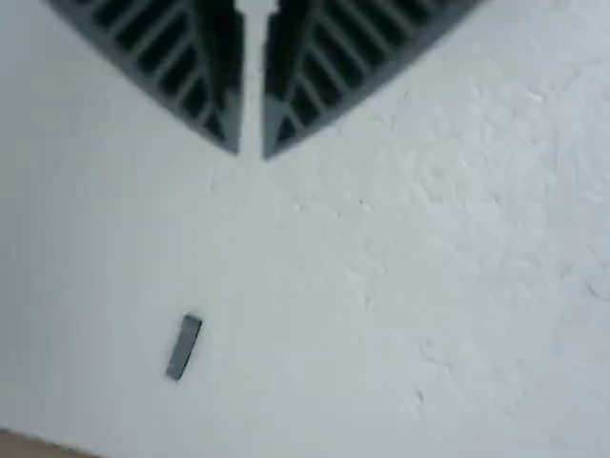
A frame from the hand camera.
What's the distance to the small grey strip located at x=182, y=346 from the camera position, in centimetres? Maybe 31.2 centimetres.
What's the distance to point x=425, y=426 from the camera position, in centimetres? Maybe 30.0 centimetres.
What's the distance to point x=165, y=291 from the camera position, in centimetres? Maybe 32.2 centimetres.
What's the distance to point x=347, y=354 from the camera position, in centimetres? Maybe 31.2 centimetres.
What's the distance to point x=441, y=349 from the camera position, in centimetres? Maybe 31.3 centimetres.
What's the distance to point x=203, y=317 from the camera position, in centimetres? Maybe 31.7 centimetres.
